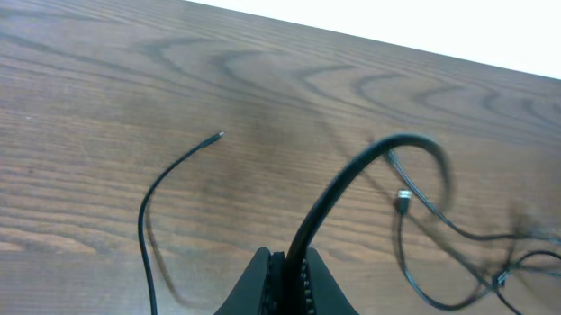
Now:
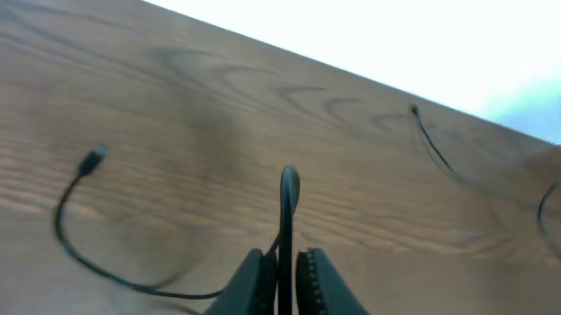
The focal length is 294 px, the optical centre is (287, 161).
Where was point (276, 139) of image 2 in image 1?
[293, 134]
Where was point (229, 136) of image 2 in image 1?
[234, 137]
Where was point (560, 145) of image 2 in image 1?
out of view
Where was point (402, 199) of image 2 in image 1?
[460, 196]
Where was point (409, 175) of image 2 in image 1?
[467, 164]
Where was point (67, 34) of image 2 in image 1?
[44, 38]
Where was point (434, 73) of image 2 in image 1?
[496, 29]
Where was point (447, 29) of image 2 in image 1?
out of view
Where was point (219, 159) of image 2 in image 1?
[222, 167]
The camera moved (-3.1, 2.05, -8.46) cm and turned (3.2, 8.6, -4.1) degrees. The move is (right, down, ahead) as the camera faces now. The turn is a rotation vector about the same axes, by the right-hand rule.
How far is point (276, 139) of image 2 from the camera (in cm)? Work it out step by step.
Match in image 1: (293, 134)
Lens distortion: small
With the camera's turn undone = (293, 134) rotated by (-3.2, -8.6, 4.1) degrees = (250, 149)
Parallax in x = 250 - 276 = -26 px
Pixels from centre = 250 - 287 = -37 px
Depth = (focal length * move right - pixels from centre * move ahead) / parallax = (294 * (-3.1) - (-37) * (-8.46)) / (-26) = (-911.4 - 313.02) / (-26) = -1224.42 / (-26) = 47.1 cm
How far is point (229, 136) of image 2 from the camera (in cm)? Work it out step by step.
Match in image 1: (234, 137)
Lens distortion: small
With the camera's turn undone = (234, 137) rotated by (-3.2, -8.6, 4.1) degrees = (188, 147)
Parallax in x = 188 - 229 = -41 px
Pixels from centre = 188 - 287 = -99 px
Depth = (focal length * move right - pixels from centre * move ahead) / parallax = (294 * (-3.1) - (-99) * (-8.46)) / (-41) = (-911.4 - 837.54) / (-41) = -1748.94 / (-41) = 42.7 cm
